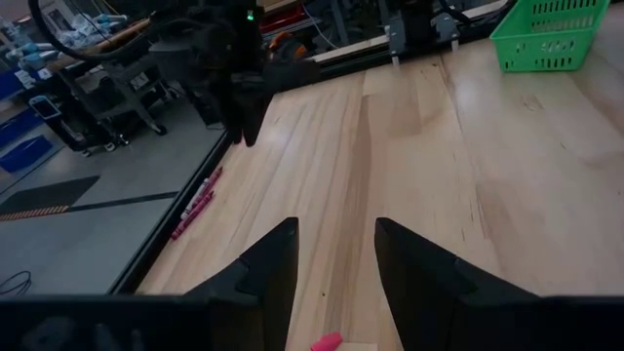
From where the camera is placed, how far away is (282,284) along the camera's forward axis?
72mm

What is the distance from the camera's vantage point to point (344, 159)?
43.1 centimetres

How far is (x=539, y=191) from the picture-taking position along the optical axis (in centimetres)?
28.6

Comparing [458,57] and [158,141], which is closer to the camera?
[458,57]

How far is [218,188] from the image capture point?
488mm

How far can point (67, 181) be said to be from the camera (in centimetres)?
336.8

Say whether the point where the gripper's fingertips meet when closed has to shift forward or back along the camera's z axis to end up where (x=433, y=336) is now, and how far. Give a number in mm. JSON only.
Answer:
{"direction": "back", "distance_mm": 41}

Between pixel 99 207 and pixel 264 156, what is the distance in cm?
272.8

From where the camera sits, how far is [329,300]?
0.907 ft

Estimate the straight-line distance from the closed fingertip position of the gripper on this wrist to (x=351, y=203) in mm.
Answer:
255

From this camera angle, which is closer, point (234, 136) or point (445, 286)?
point (445, 286)

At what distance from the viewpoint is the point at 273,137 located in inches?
21.88

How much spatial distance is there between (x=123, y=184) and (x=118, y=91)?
1329 millimetres

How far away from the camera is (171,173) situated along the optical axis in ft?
8.67

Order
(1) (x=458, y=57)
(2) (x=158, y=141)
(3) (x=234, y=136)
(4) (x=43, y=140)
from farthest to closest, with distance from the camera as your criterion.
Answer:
(4) (x=43, y=140)
(2) (x=158, y=141)
(1) (x=458, y=57)
(3) (x=234, y=136)

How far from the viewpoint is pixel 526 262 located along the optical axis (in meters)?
0.24

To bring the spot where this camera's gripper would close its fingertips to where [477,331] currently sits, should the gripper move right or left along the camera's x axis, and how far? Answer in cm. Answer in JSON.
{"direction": "right", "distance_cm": 1.8}

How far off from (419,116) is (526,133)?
0.448 feet

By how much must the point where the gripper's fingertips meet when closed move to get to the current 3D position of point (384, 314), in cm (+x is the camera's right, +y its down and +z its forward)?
(4.6, 8.9, 14.1)

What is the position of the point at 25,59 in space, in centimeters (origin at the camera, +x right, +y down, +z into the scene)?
(-291.7, -119.9, 316.7)

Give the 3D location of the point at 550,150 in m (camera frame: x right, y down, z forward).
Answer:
(0.240, -0.028, 0.317)

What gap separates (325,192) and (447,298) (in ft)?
1.08

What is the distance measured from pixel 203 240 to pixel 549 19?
0.61m

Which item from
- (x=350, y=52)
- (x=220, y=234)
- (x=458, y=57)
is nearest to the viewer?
(x=220, y=234)

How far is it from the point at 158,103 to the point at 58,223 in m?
2.07

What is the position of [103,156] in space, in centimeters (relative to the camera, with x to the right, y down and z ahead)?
(-243.1, -25.3, 362.1)

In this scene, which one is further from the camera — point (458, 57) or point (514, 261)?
point (458, 57)
